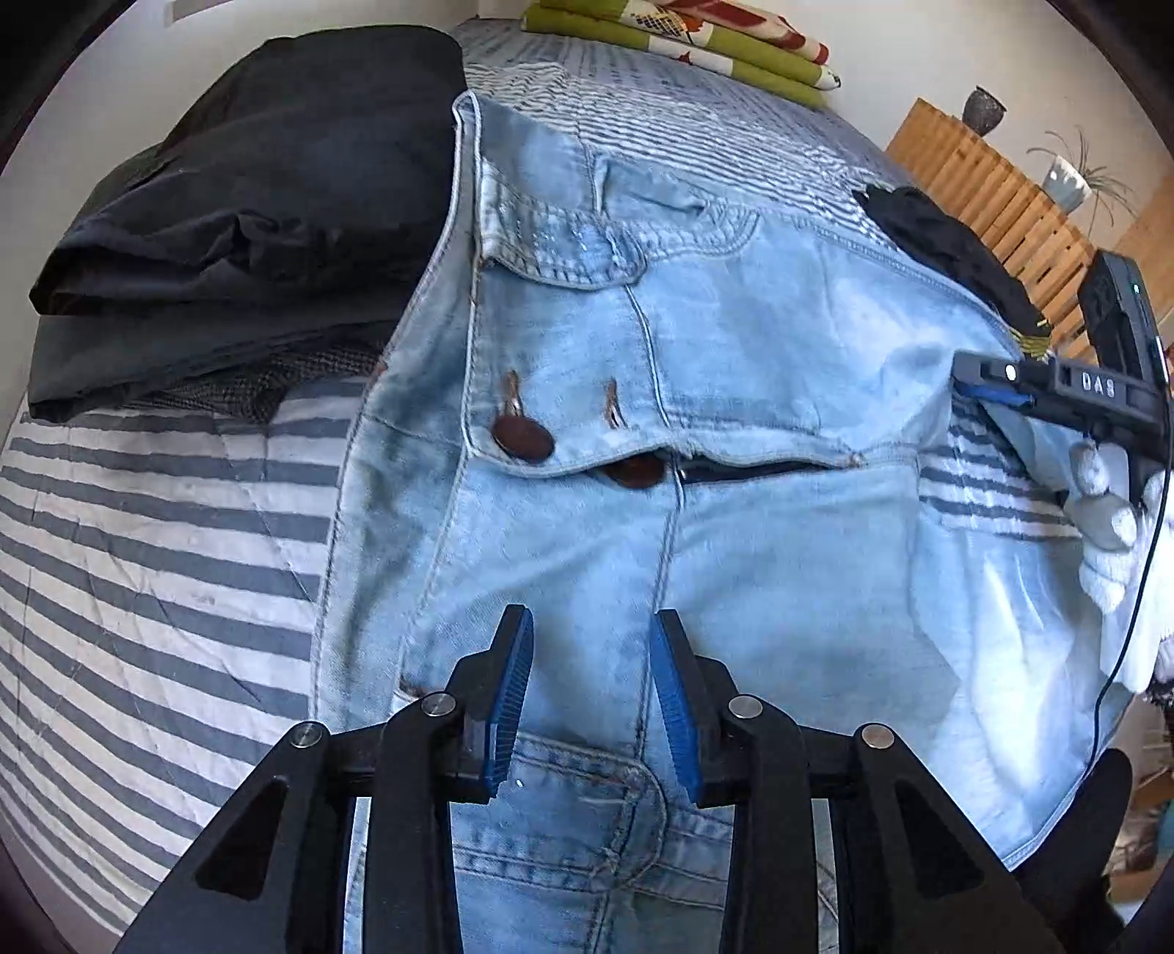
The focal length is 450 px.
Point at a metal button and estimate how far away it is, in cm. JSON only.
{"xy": [642, 472], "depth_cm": 16.7}
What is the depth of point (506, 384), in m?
0.174
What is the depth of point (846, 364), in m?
0.234
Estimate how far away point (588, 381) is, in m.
0.184
